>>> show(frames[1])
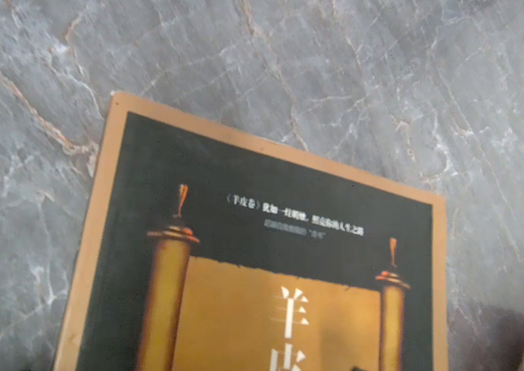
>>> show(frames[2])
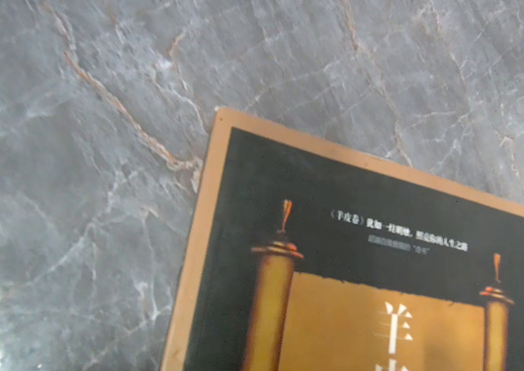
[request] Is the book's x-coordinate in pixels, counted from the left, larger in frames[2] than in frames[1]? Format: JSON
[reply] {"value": "yes"}
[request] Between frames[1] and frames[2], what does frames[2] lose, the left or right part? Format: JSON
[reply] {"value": "right"}
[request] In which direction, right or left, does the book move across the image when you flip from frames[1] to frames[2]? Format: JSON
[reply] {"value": "right"}
